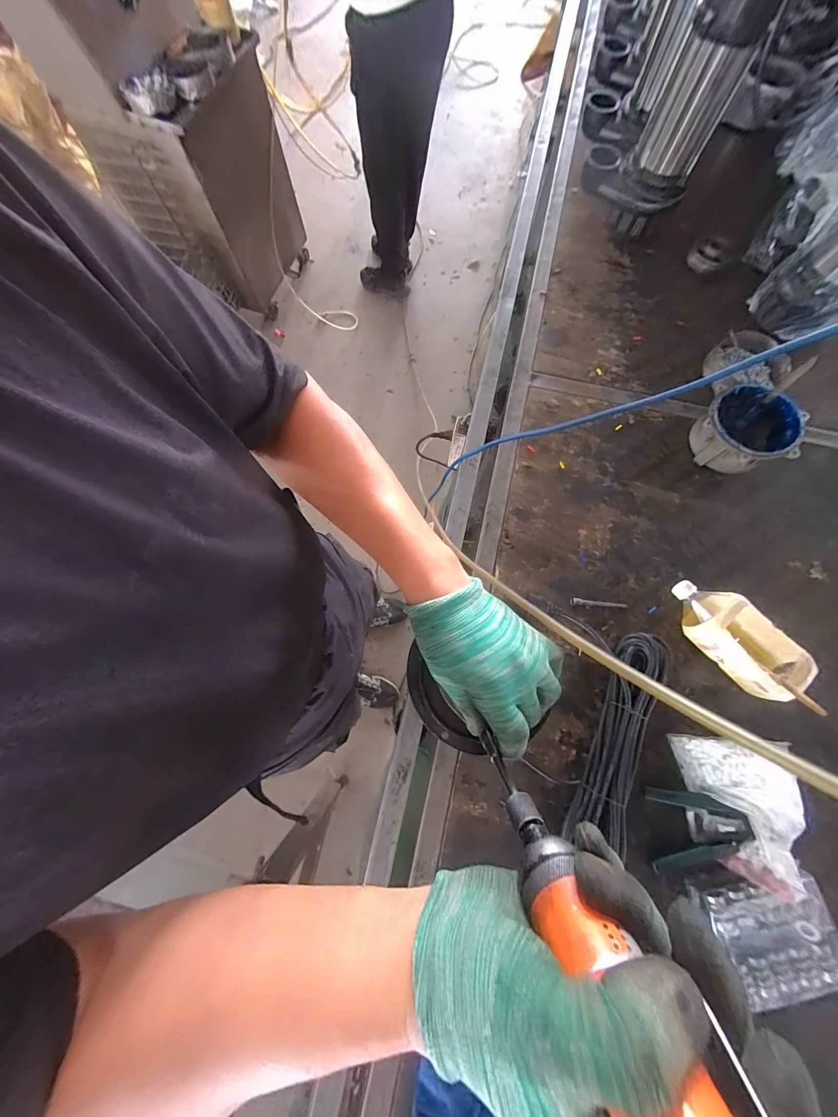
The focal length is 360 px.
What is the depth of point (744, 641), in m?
0.541
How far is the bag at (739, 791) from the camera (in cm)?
52.7
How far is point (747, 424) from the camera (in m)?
0.619
